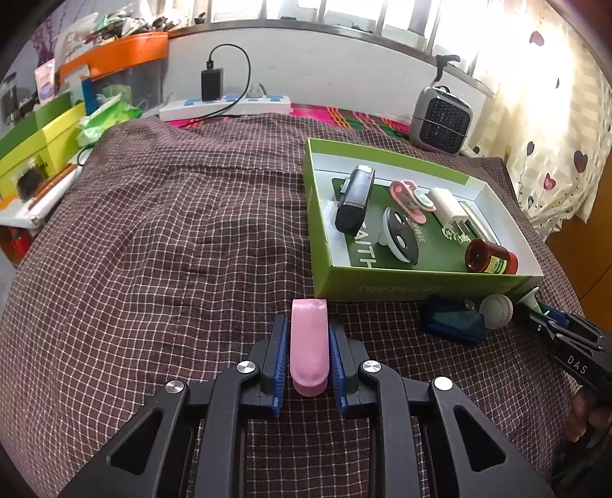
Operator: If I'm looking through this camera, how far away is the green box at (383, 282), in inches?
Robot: Approximately 4.7 inches.
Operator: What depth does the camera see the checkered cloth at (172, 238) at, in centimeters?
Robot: The checkered cloth at (172, 238) sits about 14.6 centimeters away.
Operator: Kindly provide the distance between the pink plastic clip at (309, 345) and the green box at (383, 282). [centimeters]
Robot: Somewhere around 5.2 centimeters.
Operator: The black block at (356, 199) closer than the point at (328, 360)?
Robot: No
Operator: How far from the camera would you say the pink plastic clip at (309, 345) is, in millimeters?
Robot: The camera is 99 millimeters from the pink plastic clip at (309, 345).
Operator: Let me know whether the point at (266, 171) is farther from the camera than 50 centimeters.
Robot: No
